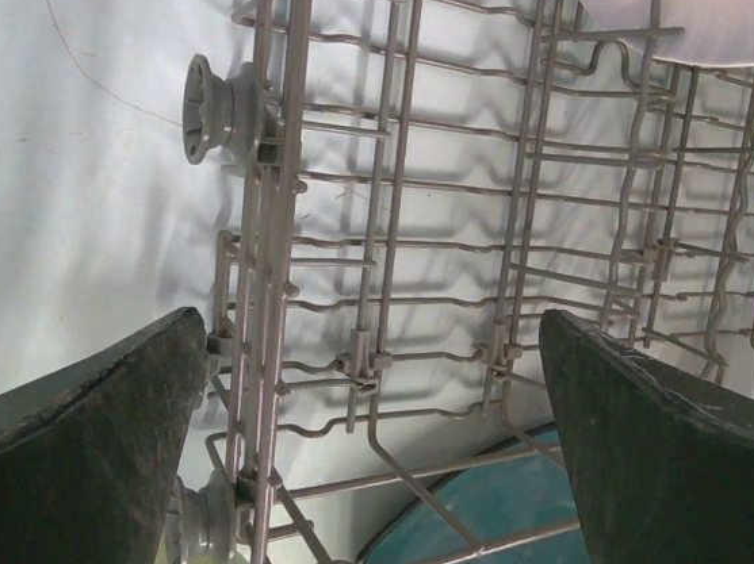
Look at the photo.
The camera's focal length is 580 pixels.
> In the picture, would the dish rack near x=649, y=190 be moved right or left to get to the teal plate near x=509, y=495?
left
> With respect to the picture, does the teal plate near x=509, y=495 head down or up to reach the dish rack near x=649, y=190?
up
